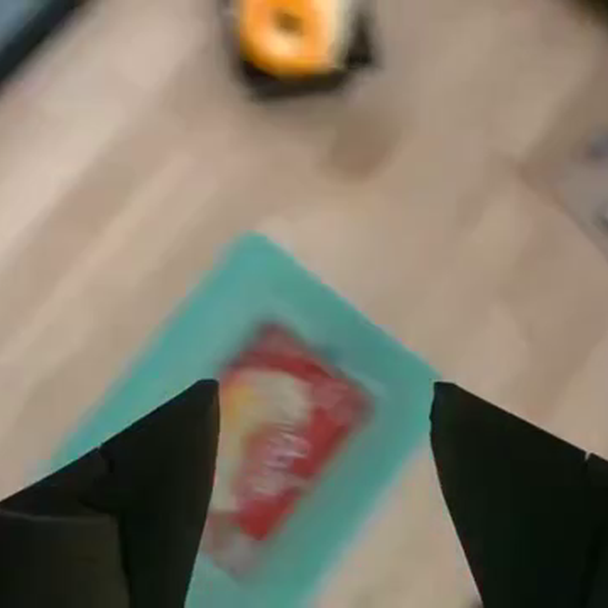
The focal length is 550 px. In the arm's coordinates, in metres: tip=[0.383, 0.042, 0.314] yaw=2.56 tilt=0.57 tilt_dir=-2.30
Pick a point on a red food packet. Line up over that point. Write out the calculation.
Red food packet: pixel (284, 429)
Spot straight below the gripper: (250, 422)
Error right in the image: about 0.026 m
Error up in the image: about -0.005 m
Image right, in the arm's axes = (cos(yaw), sin(yaw)) = (cos(2.56), sin(2.56)) = (-0.836, 0.549)
Image up, in the arm's axes = (-sin(yaw), cos(yaw)) = (-0.549, -0.836)
Move = error right * image right + error up * image up = 0.026 * (-0.836, 0.549) + (-0.005) * (-0.549, -0.836) = (-0.019, 0.018) m
Target = tip + move = (0.383, 0.042) + (-0.019, 0.018) = (0.364, 0.060) m
Length of the move = sqrt((-0.019)^2 + 0.018^2) = 0.026 m
Lined up to begin with (within 0.02 m)? 0.026 >= 0.02, so no
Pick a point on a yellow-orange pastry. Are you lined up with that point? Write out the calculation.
Yellow-orange pastry: pixel (293, 31)
Spot straight below the gripper: (250, 422)
Error right in the image: about 0.027 m
Error up in the image: about 0.290 m
Image right, in the arm's axes = (cos(yaw), sin(yaw)) = (cos(2.56), sin(2.56)) = (-0.836, 0.549)
Image up, in the arm's axes = (-sin(yaw), cos(yaw)) = (-0.549, -0.836)
Move = error right * image right + error up * image up = 0.027 * (-0.836, 0.549) + 0.290 * (-0.549, -0.836) = (-0.182, -0.228) m
Target = tip + move = (0.383, 0.042) + (-0.182, -0.228) = (0.201, -0.186) m
Length of the move = sqrt((-0.182)^2 + (-0.228)^2) = 0.292 m
Lined up (within 0.02 m)? 0.292 >= 0.02, so no
